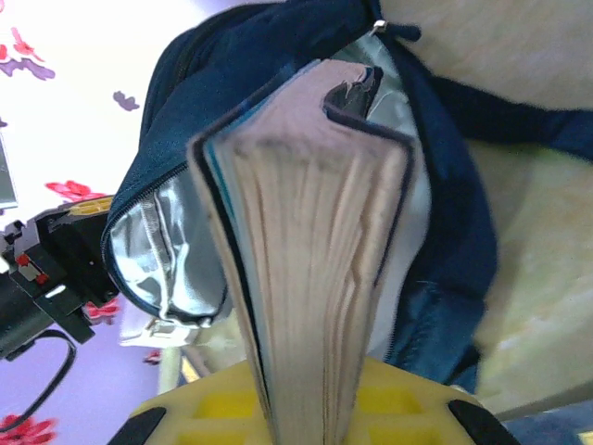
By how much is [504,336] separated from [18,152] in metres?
0.77

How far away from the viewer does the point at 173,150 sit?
19.3 cm

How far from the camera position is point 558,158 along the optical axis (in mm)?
247

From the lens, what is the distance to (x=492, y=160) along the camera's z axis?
11.21 inches

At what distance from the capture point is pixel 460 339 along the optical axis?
0.25m

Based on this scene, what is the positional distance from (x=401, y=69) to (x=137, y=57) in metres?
0.41

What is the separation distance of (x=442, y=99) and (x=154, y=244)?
0.26 m

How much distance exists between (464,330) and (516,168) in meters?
0.13

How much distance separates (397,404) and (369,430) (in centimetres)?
1.7

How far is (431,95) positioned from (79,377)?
33.23 inches

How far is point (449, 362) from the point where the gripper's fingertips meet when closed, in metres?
0.20

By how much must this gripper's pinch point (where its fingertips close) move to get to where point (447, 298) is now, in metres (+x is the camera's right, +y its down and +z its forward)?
(0.104, 0.017, 0.163)

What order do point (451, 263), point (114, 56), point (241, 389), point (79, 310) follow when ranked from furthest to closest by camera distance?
point (114, 56), point (451, 263), point (79, 310), point (241, 389)

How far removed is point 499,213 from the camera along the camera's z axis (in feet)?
0.88

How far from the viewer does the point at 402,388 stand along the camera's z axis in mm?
70

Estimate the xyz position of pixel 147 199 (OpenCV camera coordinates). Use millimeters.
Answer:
(-98, -15, 234)

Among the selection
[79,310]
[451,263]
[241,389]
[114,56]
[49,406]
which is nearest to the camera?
[241,389]

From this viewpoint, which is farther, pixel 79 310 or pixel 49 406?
pixel 49 406

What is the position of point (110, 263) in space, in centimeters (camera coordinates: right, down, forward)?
(-12.3, 2.7, 23.4)

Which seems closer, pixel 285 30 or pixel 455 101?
pixel 285 30

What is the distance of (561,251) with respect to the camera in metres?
0.23

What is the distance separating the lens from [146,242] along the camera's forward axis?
243mm

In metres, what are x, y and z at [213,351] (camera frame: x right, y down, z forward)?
(-0.141, 0.212, 0.593)

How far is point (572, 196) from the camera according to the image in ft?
0.77

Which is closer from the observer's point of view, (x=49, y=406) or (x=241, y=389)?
(x=241, y=389)

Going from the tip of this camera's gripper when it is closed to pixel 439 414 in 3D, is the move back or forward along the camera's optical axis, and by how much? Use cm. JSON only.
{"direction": "back", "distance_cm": 3.4}

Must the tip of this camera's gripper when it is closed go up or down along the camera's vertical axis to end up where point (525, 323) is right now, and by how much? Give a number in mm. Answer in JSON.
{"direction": "down", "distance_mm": 30}
